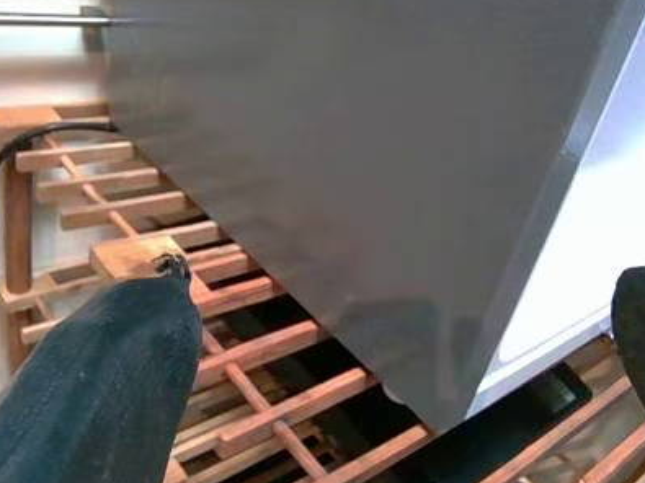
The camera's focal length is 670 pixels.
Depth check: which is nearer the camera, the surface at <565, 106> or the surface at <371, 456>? the surface at <565, 106>
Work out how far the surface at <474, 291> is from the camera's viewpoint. About 0.309 m.
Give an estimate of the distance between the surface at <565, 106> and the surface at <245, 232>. About 0.240 m, straight-line.
